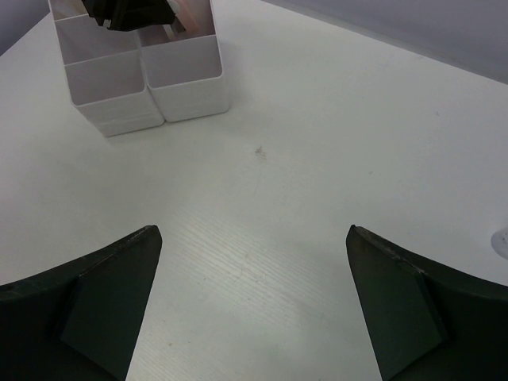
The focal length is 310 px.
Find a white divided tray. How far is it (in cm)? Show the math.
Location: (129, 78)
Opposite edges: (65, 70), (216, 40)
Apparent span = √((216 − 65)² + (70 − 40)²) = 154 px
True span ≈ 18.5 cm
Depth = focal length × true span ÷ apparent span = 310 × 18.5 ÷ 154 = 37.2 cm
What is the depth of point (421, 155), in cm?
39.1
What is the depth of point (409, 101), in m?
0.42
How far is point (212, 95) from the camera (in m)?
0.40
